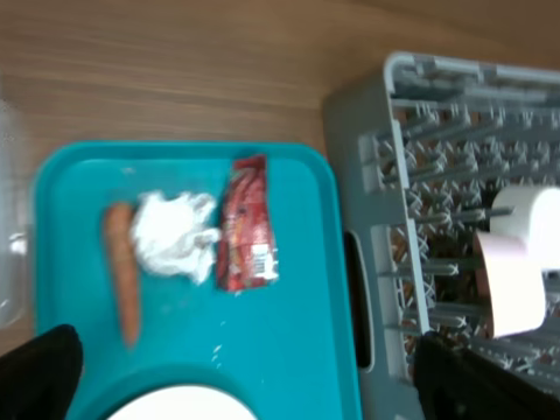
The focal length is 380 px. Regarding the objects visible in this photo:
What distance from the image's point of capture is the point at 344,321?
1.389ft

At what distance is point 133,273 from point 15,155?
0.463ft

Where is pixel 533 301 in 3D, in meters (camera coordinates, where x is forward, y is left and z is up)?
(0.407, -0.259, -0.094)

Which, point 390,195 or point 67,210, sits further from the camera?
point 390,195

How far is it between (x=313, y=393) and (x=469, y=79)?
1.292 feet

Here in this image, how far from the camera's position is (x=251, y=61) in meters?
0.43

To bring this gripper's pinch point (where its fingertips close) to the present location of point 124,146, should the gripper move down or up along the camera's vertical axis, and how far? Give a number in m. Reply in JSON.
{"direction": "up", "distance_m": 0.092}

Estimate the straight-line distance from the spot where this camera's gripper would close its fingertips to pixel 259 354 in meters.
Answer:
0.31

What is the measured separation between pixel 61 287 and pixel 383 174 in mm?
319

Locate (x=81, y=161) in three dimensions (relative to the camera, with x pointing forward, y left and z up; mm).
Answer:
(330, 181, 44)

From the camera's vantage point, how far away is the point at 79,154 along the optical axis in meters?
0.33

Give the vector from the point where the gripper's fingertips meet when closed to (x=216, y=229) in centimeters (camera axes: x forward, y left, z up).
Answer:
(27.0, 5.3, 1.5)

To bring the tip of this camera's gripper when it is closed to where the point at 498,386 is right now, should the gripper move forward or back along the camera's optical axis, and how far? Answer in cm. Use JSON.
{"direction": "back", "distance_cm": 2.6}

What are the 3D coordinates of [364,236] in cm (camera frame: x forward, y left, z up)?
(41.5, -8.9, -2.8)

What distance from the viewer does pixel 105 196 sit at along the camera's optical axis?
1.103 ft

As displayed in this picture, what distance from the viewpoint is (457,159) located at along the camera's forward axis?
0.53 metres

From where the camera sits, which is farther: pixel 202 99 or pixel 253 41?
pixel 253 41

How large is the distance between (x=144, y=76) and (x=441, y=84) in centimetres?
33.1

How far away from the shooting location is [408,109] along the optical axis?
0.49 metres

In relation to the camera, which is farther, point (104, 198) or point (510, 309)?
point (510, 309)

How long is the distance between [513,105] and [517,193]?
0.13m

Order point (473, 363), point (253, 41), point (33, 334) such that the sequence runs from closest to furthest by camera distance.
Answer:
point (473, 363) → point (33, 334) → point (253, 41)

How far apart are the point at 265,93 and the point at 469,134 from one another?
288 mm

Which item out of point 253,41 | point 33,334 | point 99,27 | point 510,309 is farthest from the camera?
point 253,41

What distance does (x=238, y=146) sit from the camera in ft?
1.27

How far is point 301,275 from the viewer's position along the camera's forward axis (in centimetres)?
41.9

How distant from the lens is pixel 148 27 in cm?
37.8
